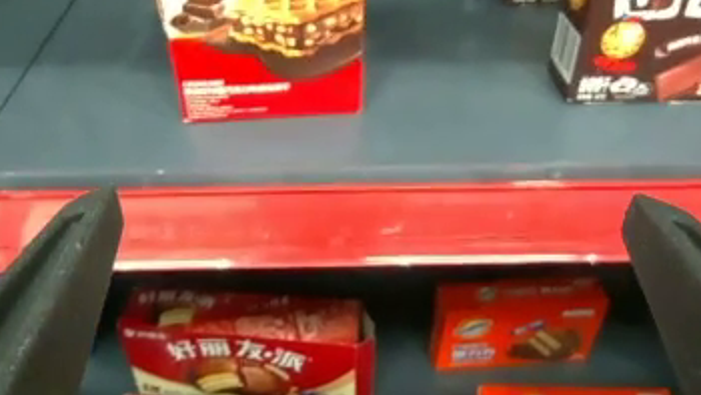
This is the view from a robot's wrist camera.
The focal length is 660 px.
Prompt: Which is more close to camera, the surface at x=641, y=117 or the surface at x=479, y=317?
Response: surface at x=641, y=117

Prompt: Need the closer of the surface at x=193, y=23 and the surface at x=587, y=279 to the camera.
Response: surface at x=193, y=23

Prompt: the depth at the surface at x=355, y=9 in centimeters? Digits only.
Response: 34.6

